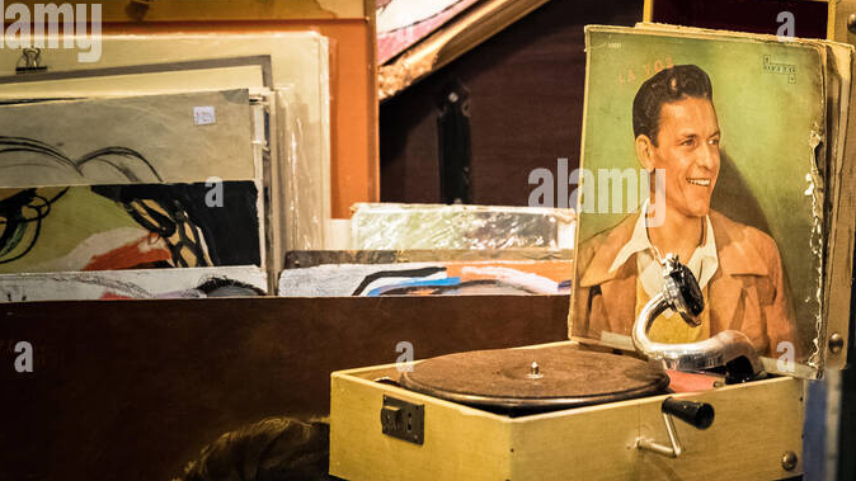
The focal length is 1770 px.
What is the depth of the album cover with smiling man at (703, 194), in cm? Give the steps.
Endpoints: (779, 38), (779, 372)
Physical span ~ 37.6 cm
Span in the image = 372 - 38 = 334 px
Depth = focal length * physical span / span in the image = 1770 * 37.6 / 334 = 199.3 cm
